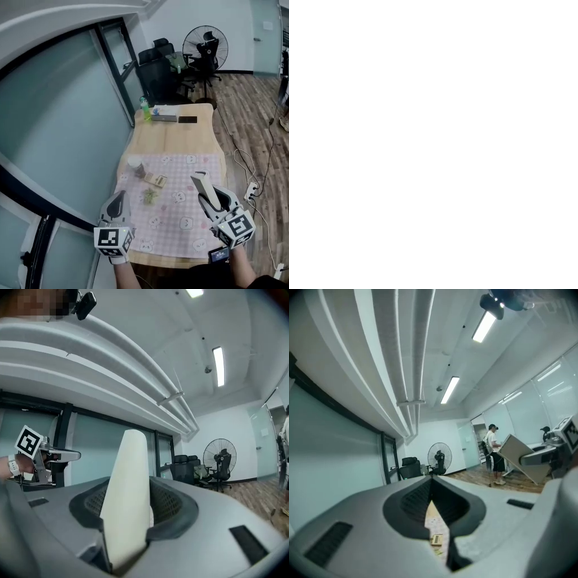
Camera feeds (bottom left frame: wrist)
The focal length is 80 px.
Q: Range to the spot at (64, 446)? Answer in a sentence.
A: The distance from the camera to the spot at (64, 446) comes out to 60.2 cm.
Q: Not the pixel distance, the real one: how far is the spot at (165, 456) from the spot at (85, 451)? Use a full sentence.
A: The segment joining the spot at (165, 456) and the spot at (85, 451) has a length of 179.9 cm.
Q: Based on this photo, what's the distance between the spot at (61, 444) and the spot at (110, 365)? Use a full sentence.
A: The spot at (110, 365) lies at a distance from the spot at (61, 444) of about 86.6 cm.
Q: Tell me the distance from the viewpoint to the spot at (61, 444). Use a full sentence.
A: The spot at (61, 444) has a depth from the camera of 58.6 cm.
Q: Is the spot at (165, 456) less than 350 cm from the camera? Write 1 for yes and 0 for no.
A: 1
